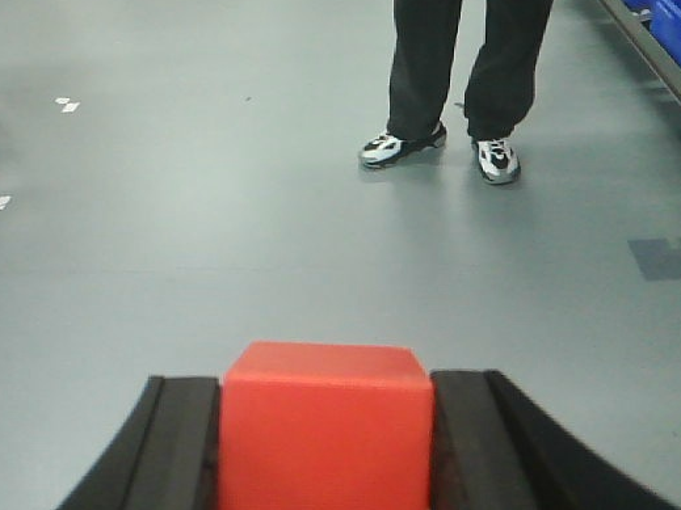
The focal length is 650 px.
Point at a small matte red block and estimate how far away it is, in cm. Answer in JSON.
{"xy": [324, 454], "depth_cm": 10.2}
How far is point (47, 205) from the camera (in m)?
1.917
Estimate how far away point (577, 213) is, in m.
1.607
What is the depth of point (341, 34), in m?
2.608
